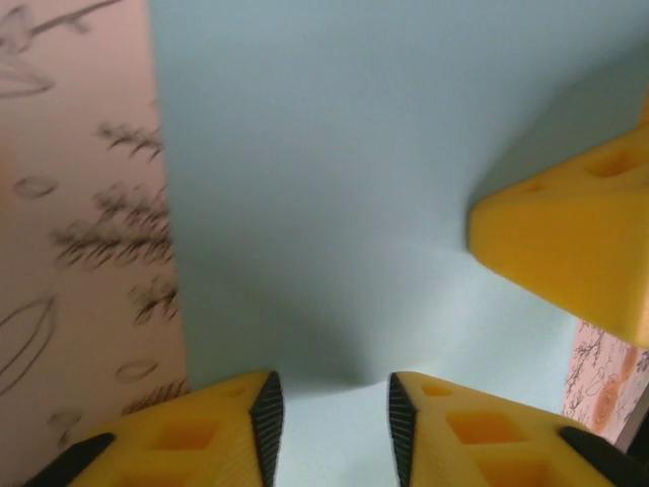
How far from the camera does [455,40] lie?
112mm

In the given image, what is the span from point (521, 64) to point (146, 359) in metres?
0.14

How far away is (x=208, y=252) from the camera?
0.08 m

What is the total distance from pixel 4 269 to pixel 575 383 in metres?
0.25

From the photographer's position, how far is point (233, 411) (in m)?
0.07

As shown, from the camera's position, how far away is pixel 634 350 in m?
0.27

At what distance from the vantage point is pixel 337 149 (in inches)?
3.74

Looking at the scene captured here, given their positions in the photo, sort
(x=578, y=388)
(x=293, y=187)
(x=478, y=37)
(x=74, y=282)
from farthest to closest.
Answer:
(x=578, y=388) → (x=478, y=37) → (x=293, y=187) → (x=74, y=282)

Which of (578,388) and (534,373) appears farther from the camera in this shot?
(578,388)

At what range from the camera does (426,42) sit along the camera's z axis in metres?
0.10

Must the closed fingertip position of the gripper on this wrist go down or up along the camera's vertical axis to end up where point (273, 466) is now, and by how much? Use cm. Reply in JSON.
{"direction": "down", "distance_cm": 1.8}

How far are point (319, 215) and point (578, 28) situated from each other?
0.14 meters

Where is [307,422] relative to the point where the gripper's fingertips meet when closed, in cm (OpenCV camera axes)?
(-0.7, 1.2, 0.8)

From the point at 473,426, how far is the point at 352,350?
4.2 cm

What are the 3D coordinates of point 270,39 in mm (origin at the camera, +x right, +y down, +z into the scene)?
(-12, -42, 80)

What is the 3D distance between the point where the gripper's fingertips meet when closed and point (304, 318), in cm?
1.8

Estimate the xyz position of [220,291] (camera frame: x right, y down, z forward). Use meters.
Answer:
(-0.023, 0.010, 0.083)

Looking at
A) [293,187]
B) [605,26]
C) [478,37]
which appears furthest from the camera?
[605,26]

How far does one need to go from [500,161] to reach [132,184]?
4.57 inches

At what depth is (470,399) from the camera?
74 millimetres

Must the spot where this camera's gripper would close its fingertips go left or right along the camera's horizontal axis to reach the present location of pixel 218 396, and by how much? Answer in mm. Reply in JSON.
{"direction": "left", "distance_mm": 23}

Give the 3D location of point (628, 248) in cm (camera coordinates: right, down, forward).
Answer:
(5.6, 0.1, 7.2)

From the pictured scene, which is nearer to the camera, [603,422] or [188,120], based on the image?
[188,120]

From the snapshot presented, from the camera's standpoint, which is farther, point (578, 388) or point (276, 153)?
point (578, 388)

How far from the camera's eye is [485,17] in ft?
0.39

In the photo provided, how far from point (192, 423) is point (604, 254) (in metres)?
0.09

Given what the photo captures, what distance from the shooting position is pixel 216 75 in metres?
0.07
